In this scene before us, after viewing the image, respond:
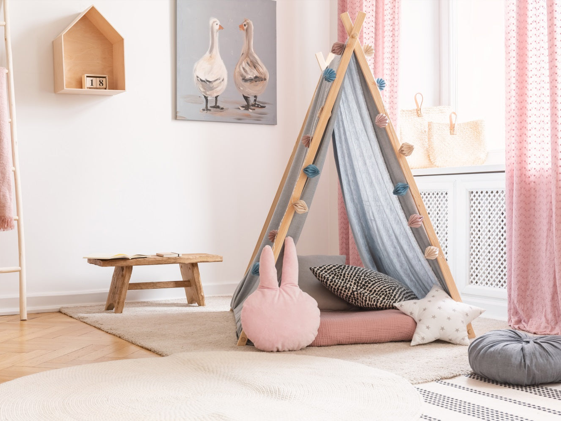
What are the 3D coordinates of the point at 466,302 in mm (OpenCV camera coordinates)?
(1007, 496, 3217)

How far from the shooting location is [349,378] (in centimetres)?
181

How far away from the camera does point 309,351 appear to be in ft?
7.30

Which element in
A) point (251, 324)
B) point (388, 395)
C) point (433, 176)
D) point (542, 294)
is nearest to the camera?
point (388, 395)

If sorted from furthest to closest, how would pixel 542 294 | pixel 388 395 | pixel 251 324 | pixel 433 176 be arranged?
pixel 433 176 → pixel 542 294 → pixel 251 324 → pixel 388 395

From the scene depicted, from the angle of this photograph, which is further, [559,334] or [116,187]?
[116,187]

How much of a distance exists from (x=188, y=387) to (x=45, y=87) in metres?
2.28

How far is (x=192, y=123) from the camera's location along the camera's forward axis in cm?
378

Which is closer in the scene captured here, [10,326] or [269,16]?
[10,326]

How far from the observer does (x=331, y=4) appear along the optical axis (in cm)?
424

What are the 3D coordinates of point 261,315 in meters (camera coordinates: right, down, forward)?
(-0.07, 0.39, 2.19)

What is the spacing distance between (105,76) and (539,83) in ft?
7.63

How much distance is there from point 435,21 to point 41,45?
2.40 meters

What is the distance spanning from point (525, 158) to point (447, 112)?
840 mm

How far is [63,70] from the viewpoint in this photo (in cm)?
323

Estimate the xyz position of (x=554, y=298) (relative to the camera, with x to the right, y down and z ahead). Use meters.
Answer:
(1.21, 0.39, 2.62)

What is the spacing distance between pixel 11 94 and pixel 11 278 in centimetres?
99

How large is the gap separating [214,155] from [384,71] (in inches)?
46.7

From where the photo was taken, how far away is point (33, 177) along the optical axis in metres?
3.34

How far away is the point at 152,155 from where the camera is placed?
3.66 m

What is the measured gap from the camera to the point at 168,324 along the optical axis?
2.79m

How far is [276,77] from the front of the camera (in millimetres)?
4024
